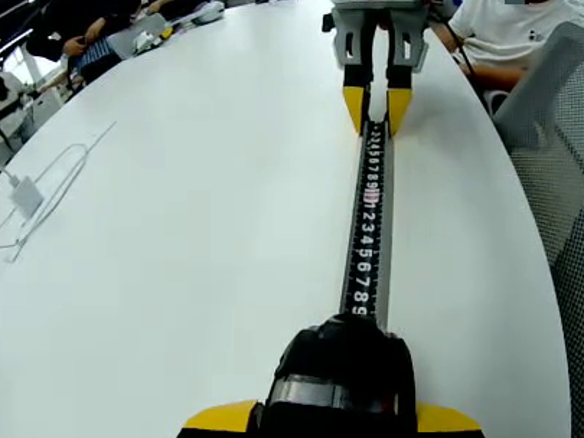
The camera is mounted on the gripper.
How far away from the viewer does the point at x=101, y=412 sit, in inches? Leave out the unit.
5.9
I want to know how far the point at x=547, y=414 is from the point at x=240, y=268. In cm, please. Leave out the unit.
22.4
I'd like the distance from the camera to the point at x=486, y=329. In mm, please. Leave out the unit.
148
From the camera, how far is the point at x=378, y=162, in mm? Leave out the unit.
253
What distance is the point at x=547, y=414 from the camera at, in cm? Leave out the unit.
10.2
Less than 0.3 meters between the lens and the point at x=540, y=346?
Yep
